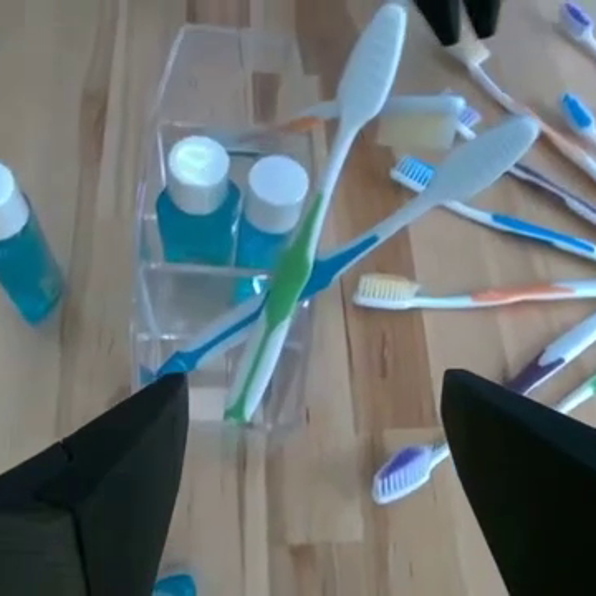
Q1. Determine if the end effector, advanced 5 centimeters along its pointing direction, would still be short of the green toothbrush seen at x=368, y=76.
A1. Yes.

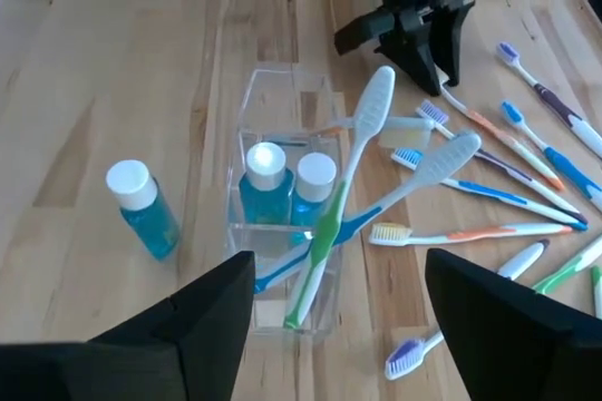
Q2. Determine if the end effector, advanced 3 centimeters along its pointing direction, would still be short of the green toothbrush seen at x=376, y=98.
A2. Yes.

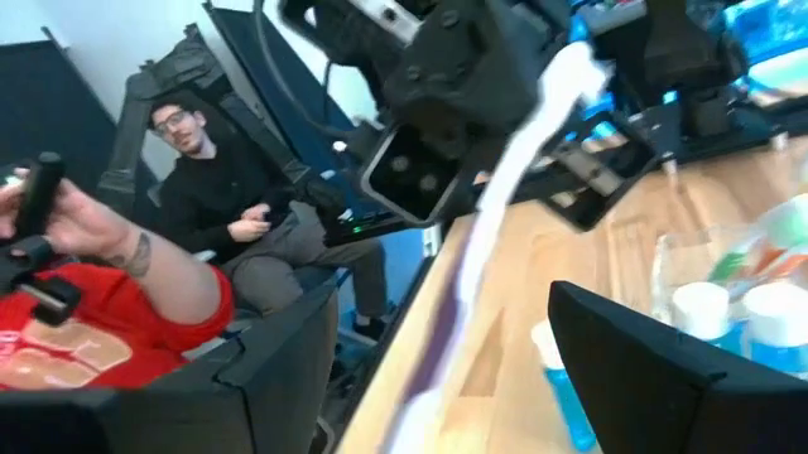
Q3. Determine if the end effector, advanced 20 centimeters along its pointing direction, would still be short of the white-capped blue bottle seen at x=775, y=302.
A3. No.

